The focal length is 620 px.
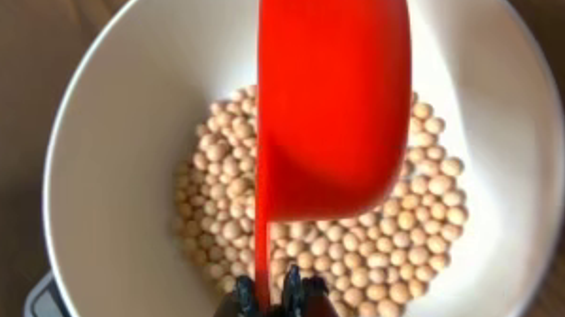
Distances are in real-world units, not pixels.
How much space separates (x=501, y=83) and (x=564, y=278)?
10.1 centimetres

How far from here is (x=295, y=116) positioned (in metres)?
0.100

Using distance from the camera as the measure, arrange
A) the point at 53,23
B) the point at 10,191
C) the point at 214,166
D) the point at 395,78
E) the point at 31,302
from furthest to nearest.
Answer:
1. the point at 53,23
2. the point at 10,191
3. the point at 31,302
4. the point at 214,166
5. the point at 395,78

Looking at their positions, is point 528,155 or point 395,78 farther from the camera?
point 528,155

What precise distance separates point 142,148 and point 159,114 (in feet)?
0.052

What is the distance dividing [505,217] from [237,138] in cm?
11.2

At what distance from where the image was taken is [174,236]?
10.08 inches

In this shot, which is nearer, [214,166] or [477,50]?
[477,50]

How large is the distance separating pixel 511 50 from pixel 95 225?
0.154 meters

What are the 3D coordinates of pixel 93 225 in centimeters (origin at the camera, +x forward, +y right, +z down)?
(22.4, -6.9, 2.4)

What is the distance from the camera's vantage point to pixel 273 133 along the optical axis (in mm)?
100

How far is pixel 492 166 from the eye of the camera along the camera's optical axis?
21.6 centimetres

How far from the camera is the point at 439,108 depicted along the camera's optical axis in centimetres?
24.1

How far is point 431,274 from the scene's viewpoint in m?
0.227

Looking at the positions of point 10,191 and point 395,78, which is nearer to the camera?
point 395,78

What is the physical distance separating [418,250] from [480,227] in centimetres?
2.4

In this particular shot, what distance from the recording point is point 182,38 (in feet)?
0.800

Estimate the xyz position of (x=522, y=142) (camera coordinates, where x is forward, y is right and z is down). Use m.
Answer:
(0.190, 0.073, -0.005)

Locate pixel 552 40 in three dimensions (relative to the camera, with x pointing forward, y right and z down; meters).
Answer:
(0.283, 0.124, -0.054)

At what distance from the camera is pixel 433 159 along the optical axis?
23.9 centimetres

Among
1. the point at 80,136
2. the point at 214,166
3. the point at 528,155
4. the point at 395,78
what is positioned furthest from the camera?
the point at 214,166

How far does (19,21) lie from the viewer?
37.7 cm
